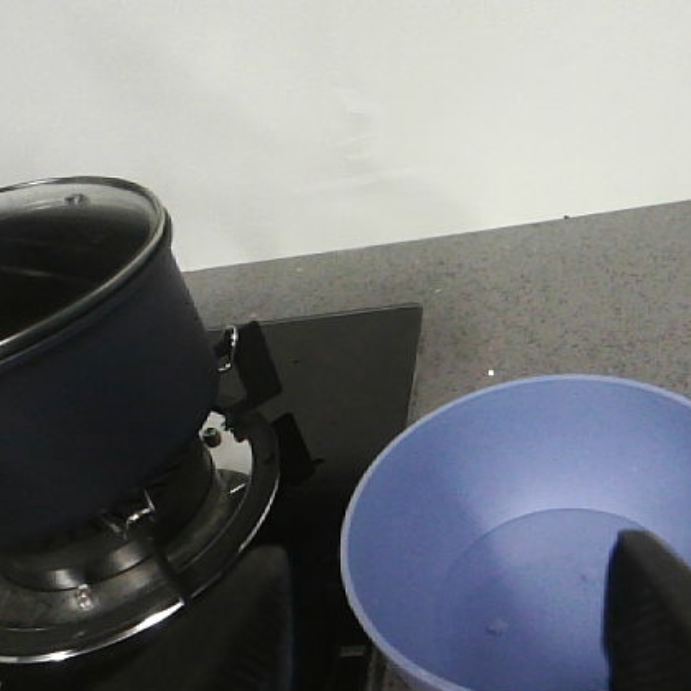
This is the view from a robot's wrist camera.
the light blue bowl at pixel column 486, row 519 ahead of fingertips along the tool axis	0.213 m
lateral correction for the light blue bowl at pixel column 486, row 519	right
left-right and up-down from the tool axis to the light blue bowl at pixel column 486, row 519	0.018 m right, then 0.113 m down
